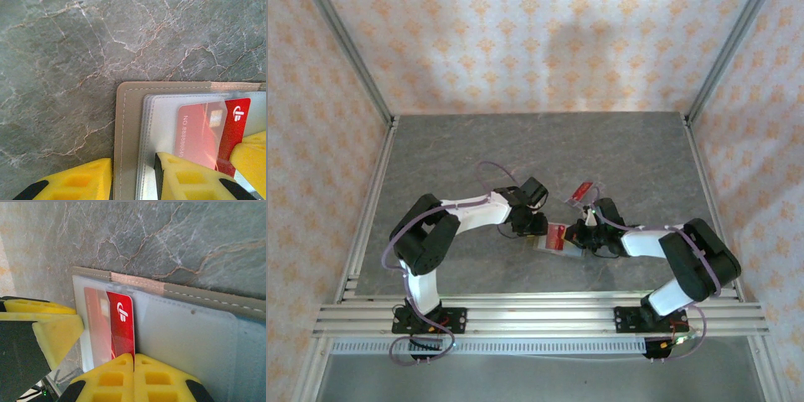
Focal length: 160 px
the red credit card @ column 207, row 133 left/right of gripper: right
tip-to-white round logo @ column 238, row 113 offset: right: 6.7 centimeters, up: 1.9 centimeters, forward: 2.3 centimeters
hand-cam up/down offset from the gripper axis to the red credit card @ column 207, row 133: up: 0.8 centimeters
